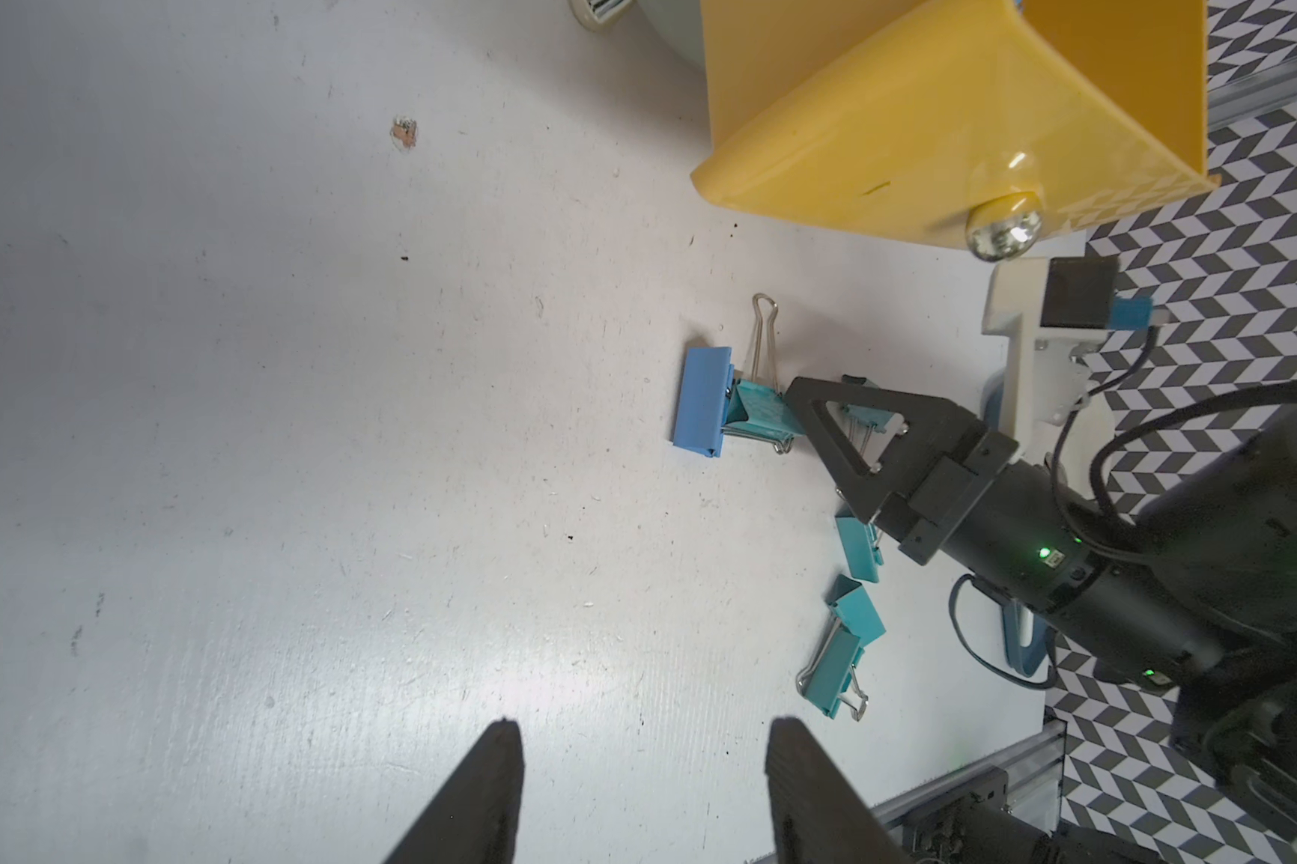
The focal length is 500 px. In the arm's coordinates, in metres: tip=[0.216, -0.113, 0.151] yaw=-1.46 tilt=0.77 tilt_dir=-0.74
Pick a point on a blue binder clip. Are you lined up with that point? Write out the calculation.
Blue binder clip: pixel (830, 687)
Spot straight below the gripper: (426, 583)
Error right in the picture ≈ 0.262 m
Error up in the picture ≈ -0.101 m
Picture right, in the arm's axes = (cos(yaw), sin(yaw)) = (cos(-1.46), sin(-1.46)) = (0.111, -0.994)
Picture up, in the arm's axes = (-sin(yaw), cos(yaw)) = (0.994, 0.111)
Move = error right * picture right + error up * picture up = 0.262 * (0.111, -0.994) + (-0.101) * (0.994, 0.111) = (-0.071, -0.272) m
New position = tip + move = (0.216, -0.113) + (-0.071, -0.272) = (0.145, -0.385) m
Length of the move = sqrt((-0.071)^2 + (-0.272)^2) = 0.281 m
Lined up (within 0.02 m)? 0.281 >= 0.02, so no
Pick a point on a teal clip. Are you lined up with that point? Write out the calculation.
Teal clip: pixel (760, 419)
Spot straight below the gripper: (426, 583)
Error right in the picture ≈ 0.174 m
Error up in the picture ≈ 0.066 m
Picture right, in the arm's axes = (cos(yaw), sin(yaw)) = (cos(-1.46), sin(-1.46)) = (0.111, -0.994)
Picture up, in the arm's axes = (-sin(yaw), cos(yaw)) = (0.994, 0.111)
Move = error right * picture right + error up * picture up = 0.174 * (0.111, -0.994) + 0.066 * (0.994, 0.111) = (0.085, -0.166) m
New position = tip + move = (0.216, -0.113) + (0.085, -0.166) = (0.301, -0.279) m
Length of the move = sqrt(0.085^2 + (-0.166)^2) = 0.186 m
Lined up (within 0.02 m)? 0.186 >= 0.02, so no
